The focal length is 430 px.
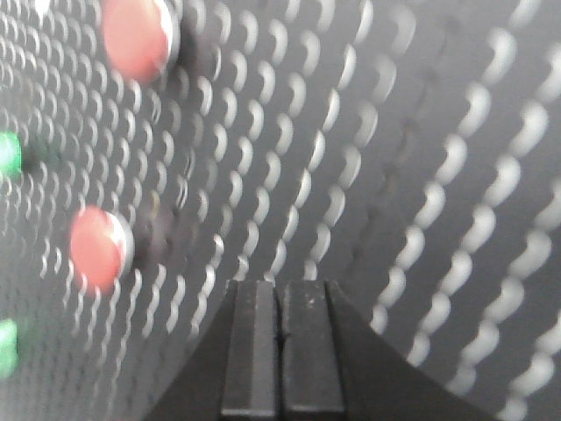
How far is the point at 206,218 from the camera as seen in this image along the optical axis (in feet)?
0.672

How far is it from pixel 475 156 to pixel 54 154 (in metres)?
0.234

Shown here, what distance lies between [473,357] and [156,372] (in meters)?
0.168

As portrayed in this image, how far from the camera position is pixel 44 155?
0.881 ft

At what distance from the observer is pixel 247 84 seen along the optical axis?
0.591ft

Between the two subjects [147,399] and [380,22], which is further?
[147,399]

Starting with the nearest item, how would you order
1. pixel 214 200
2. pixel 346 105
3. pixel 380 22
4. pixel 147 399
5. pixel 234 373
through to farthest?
pixel 234 373, pixel 380 22, pixel 346 105, pixel 214 200, pixel 147 399

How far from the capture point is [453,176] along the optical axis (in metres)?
0.148

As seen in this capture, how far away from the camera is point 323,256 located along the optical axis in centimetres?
17.3

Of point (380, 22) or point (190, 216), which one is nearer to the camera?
point (380, 22)

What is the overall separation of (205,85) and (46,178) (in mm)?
145

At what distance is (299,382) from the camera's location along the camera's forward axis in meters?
0.072

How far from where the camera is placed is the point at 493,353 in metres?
0.149

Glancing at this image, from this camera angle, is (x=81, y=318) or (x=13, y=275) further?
(x=13, y=275)

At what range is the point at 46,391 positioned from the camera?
0.294m

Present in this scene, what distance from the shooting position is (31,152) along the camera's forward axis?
0.272m

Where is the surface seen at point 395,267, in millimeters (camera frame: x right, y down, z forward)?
(43, 27, 163)

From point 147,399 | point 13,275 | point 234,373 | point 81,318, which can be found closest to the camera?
point 234,373

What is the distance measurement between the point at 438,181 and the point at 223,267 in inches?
4.15

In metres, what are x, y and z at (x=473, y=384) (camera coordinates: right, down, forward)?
(0.063, 0.062, 0.143)

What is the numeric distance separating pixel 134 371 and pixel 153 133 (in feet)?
0.456

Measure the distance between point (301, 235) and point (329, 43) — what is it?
7.7 cm

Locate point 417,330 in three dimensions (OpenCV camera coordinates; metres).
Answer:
(0.050, 0.049, 0.160)
